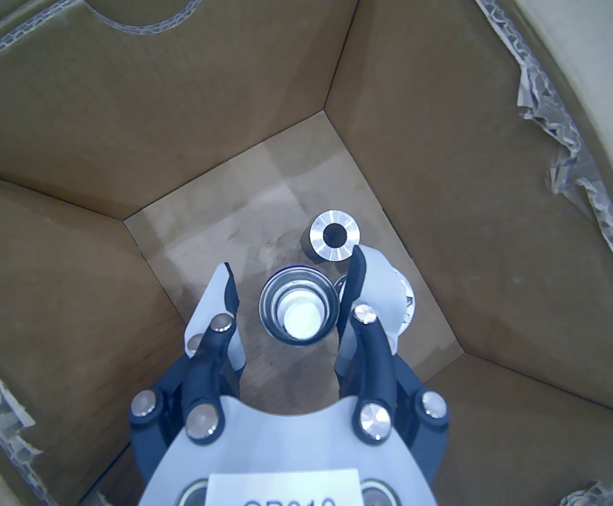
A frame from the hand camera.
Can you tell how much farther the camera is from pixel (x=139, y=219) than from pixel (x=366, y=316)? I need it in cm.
Pixel (x=139, y=219) is 12.0 cm farther back.
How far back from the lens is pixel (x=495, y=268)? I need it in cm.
It's about 15.1 cm away.
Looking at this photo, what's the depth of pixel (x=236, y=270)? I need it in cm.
It's 21.4 cm away.
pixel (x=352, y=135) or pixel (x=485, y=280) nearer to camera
Pixel (x=485, y=280), it seems.
